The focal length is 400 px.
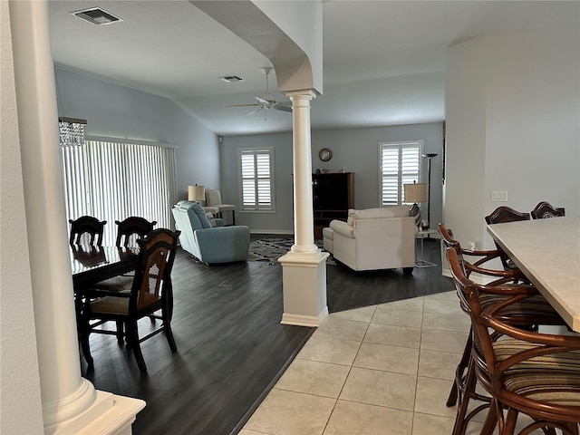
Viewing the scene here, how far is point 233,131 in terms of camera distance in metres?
10.2

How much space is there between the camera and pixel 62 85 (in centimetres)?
574

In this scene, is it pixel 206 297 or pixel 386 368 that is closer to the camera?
pixel 386 368

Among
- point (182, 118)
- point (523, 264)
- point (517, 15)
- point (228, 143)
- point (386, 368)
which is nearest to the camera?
point (523, 264)

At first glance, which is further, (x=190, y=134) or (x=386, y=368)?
(x=190, y=134)

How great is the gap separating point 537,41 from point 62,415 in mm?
5652

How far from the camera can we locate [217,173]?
10508 millimetres

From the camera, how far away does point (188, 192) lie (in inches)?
348

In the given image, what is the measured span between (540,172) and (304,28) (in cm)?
341

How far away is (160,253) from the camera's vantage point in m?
3.11

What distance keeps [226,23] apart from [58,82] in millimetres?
4180

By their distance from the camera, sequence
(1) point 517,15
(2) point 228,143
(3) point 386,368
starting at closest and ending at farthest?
1. (3) point 386,368
2. (1) point 517,15
3. (2) point 228,143

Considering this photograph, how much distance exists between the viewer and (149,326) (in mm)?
3945

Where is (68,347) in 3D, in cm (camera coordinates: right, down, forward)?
(-63, 37, 113)

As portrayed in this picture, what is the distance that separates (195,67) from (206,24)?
5.68ft

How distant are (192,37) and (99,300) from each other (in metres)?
3.13

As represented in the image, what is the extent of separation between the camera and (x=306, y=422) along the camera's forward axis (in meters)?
2.35

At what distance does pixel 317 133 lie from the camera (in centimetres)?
992

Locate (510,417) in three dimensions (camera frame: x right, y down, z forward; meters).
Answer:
(0.73, 0.66, 1.32)

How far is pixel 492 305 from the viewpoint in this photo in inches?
76.4

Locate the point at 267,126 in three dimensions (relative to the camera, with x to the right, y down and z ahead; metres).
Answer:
(-0.54, -2.21, 9.69)

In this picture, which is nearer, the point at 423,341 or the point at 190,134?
the point at 423,341

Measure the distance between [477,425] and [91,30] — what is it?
5.01 metres
